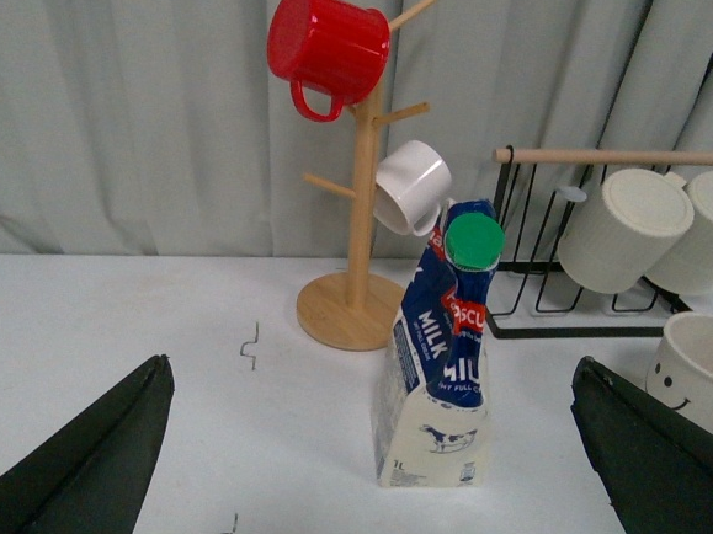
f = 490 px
Distance of the cup @ 328,46 from the lens in cm? Use a full sentence. In camera coordinates, the cup @ 328,46 has a depth of 34.7 centimetres.
Lateral shift needed to align the end effector with the round green screw cap in cm? Use a full sentence. The horizontal offset in the image from the tool tip to the round green screw cap is 7.5 centimetres right.
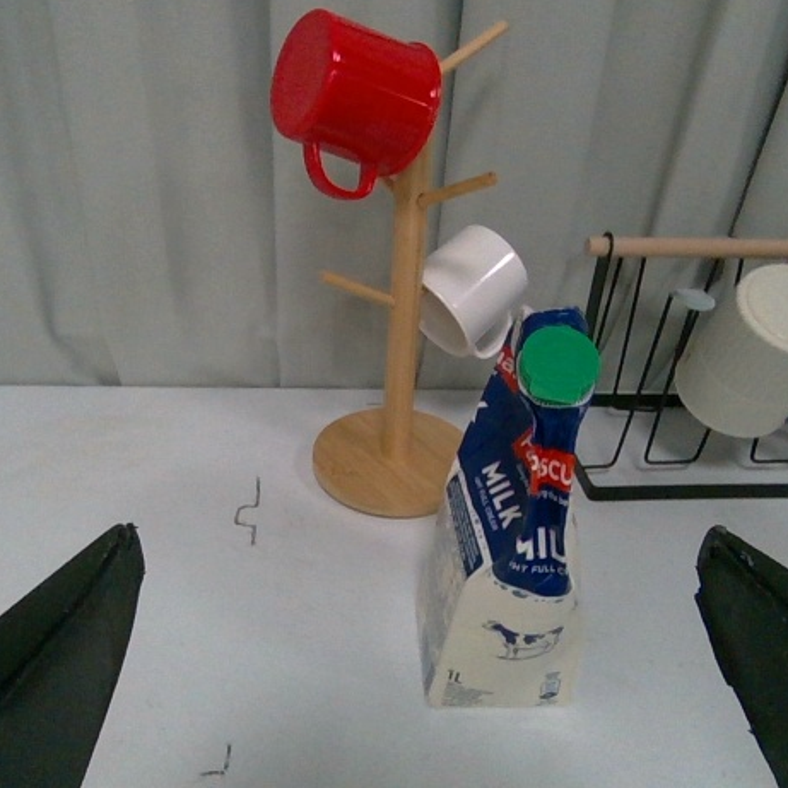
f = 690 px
Distance of the round green screw cap from the lens in cm? Use a full sentence. In camera coordinates, the round green screw cap has a depth of 26.7 centimetres.
Lateral shift needed to align the end effector with the round green screw cap in cm? Use a full sentence. The horizontal offset in the image from the tool tip to the round green screw cap is 7.5 centimetres right.
